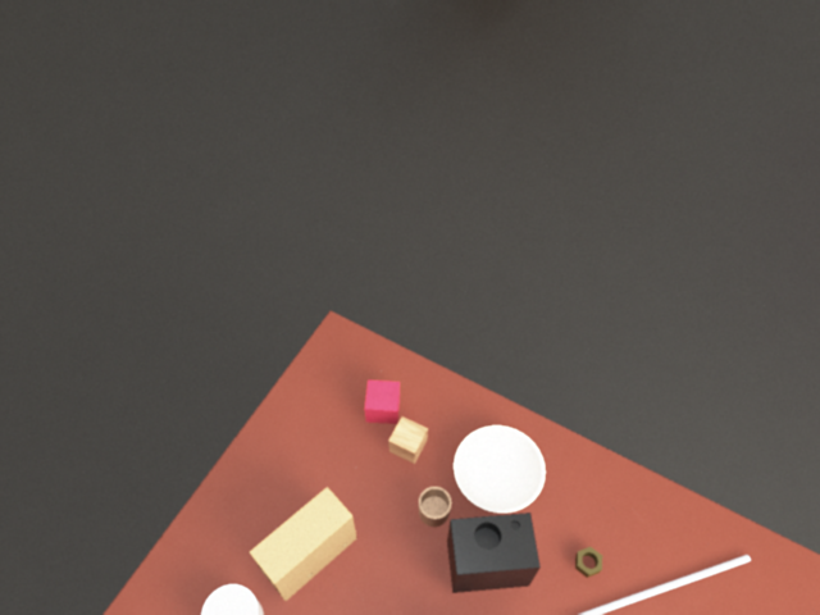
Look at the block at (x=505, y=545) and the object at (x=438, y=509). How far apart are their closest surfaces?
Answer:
0.02 m
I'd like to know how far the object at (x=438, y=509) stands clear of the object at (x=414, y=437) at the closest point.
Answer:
0.04 m
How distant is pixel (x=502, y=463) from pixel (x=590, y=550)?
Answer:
0.13 m
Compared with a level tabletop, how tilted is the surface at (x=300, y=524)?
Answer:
0°
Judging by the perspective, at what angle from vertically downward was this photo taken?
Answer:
33°
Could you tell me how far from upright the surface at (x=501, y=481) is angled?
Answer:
90°
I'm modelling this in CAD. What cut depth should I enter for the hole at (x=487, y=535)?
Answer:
0.02 m
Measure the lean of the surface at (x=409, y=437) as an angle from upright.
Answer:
90°
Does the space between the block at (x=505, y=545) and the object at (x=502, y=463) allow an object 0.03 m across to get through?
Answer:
nope
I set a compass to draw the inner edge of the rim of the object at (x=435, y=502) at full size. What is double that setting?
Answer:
0.03 m
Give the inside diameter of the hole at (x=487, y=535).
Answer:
0.03 m
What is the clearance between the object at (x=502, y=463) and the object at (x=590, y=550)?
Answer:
0.07 m
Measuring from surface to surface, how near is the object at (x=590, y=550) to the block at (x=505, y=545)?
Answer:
0.05 m
